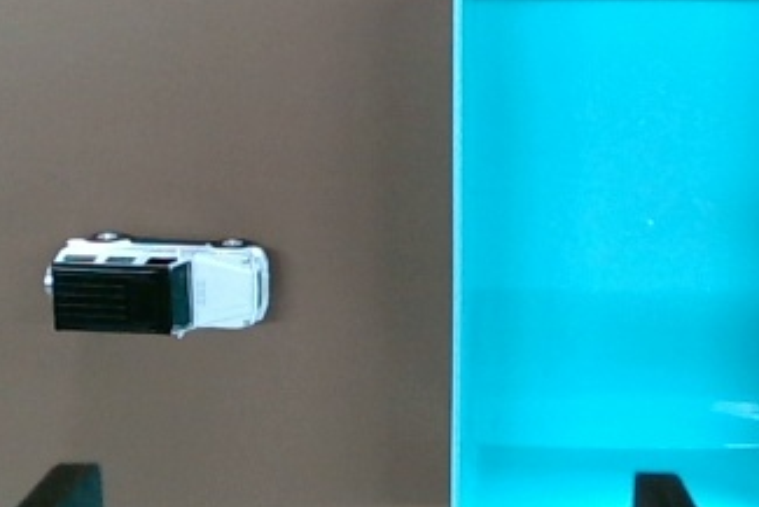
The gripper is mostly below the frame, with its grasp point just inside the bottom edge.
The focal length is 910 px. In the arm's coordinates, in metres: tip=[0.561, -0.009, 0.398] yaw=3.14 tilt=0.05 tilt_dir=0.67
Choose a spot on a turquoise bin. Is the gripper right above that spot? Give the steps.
Turquoise bin: at (697, 132)
Where the gripper would land: (436, 159)
Gap right in the picture ≈ 0.159 m
Gap up in the picture ≈ 0.015 m
Picture right, in the arm's axes = (cos(yaw), sin(yaw)) = (cos(3.14), sin(3.14)) = (-1.000, 0.002)
Picture up, in the arm's axes = (-sin(yaw), cos(yaw)) = (-0.002, -1.000)
Move = gap right × picture right + gap up × picture up = 0.159 × (-1.000, 0.002) + 0.015 × (-0.002, -1.000) = (-0.159, -0.015) m
Goal = tip + move = (0.561, -0.009) + (-0.159, -0.015) = (0.402, -0.024) m
Length of the move = √((-0.159)² + (-0.015)²) = 0.160 m
Lined up (within 0.02 m)? 0.160 ≥ 0.02, so no
